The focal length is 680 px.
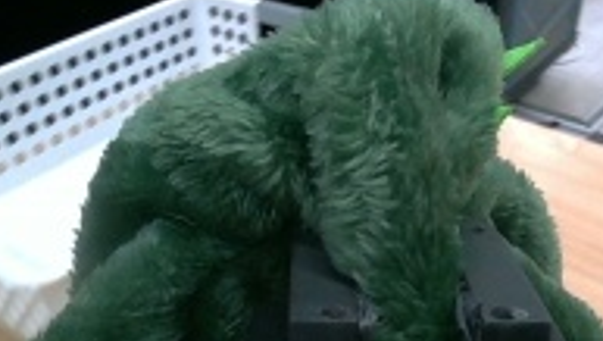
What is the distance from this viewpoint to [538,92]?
189.8cm

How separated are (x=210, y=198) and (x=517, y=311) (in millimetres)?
43

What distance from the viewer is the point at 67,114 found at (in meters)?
0.495

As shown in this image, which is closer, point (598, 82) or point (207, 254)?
point (207, 254)

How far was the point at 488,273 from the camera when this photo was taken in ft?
0.284

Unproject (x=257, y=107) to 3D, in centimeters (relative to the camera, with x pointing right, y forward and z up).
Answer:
(-0.6, 9.7, 0.9)

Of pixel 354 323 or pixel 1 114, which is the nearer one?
pixel 354 323

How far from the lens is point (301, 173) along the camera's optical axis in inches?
3.76

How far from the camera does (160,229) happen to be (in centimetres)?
9.6

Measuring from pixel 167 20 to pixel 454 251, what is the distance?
48.7 cm

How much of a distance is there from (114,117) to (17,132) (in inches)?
3.01

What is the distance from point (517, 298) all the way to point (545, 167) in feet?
1.333

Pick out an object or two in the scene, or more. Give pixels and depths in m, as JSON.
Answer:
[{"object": "plush toy", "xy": [363, 170], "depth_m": 0.087}]

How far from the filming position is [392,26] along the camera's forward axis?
0.295 feet

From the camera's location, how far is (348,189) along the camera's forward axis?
0.087 metres

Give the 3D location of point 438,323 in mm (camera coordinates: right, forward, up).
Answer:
(17, 83, -19)

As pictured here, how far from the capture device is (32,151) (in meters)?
0.483

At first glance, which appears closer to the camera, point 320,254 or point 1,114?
point 320,254
